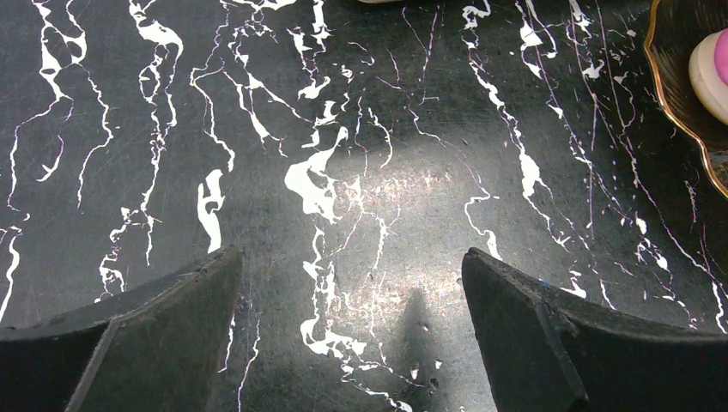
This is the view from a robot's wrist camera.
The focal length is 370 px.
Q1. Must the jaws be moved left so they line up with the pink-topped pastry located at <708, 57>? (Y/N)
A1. N

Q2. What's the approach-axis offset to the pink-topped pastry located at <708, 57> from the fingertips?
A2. approximately 130 mm

